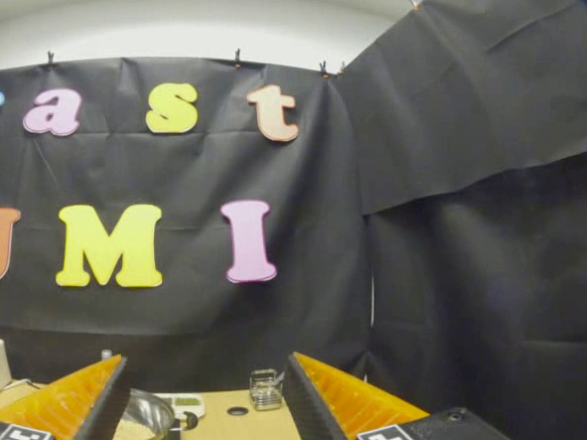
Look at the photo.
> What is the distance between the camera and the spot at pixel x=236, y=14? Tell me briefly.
1741 mm or so.
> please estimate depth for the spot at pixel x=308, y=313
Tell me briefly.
About 1040 mm.
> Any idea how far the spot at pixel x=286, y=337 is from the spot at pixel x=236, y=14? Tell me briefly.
Approximately 2199 mm.
